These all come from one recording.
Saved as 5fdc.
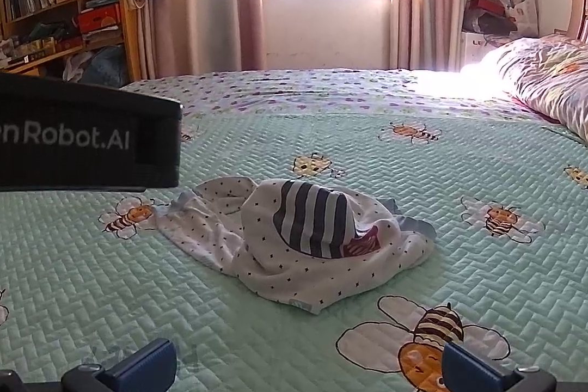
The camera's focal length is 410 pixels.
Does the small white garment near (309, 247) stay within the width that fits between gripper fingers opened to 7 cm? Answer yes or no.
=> no
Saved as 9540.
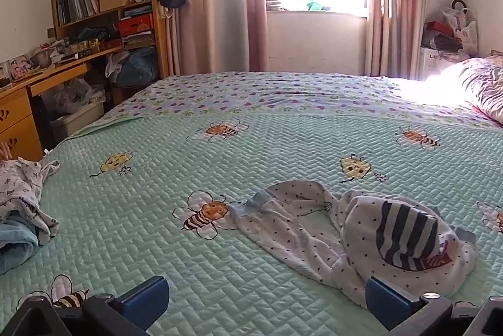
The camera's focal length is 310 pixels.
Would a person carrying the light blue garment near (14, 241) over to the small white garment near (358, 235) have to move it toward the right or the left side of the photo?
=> right
